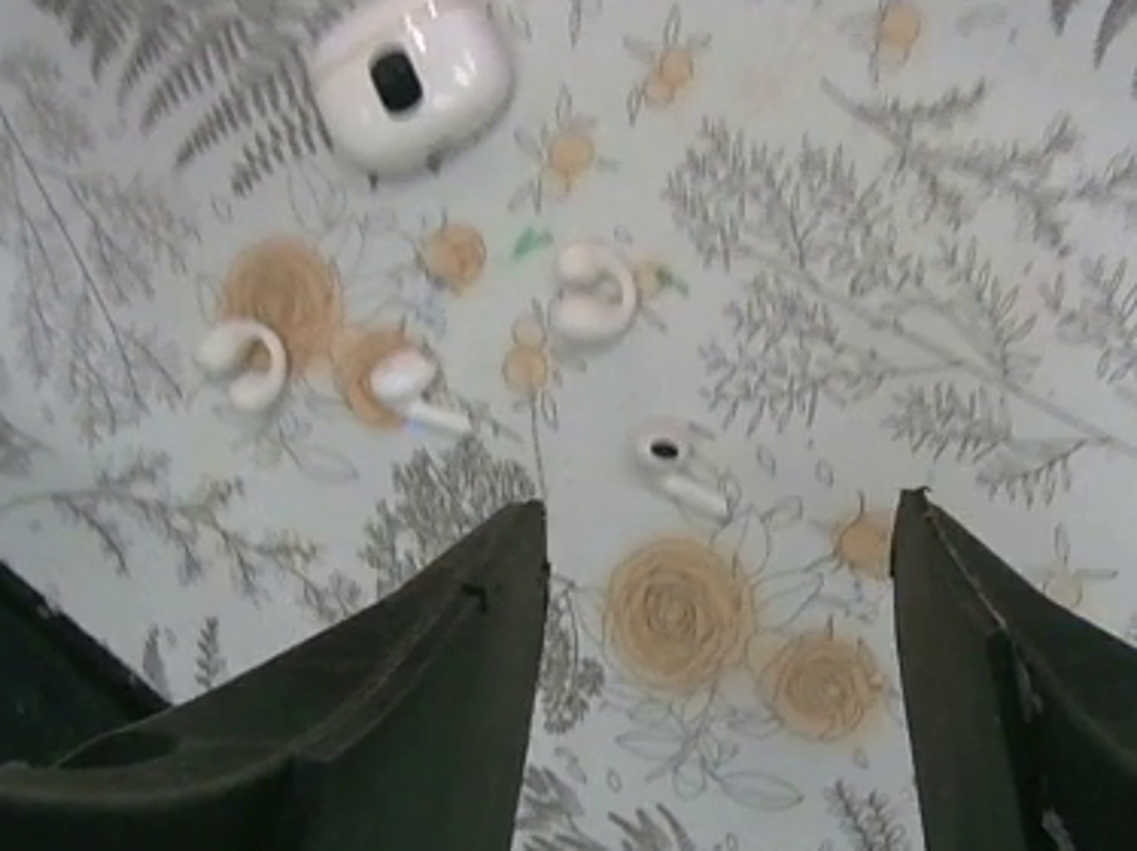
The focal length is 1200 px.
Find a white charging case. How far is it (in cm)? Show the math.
Location: (414, 71)
Endpoints: (322, 119), (502, 39)
Apparent span = √((502 − 322)² + (119 − 39)²) = 197 px
True span ≈ 5.4 cm
Distance from the camera = focal length × true span ÷ apparent span = 1200 × 5.4 ÷ 197 = 32.9 cm
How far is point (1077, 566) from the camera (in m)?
0.291
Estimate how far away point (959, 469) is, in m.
0.299
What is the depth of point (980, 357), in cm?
30.0
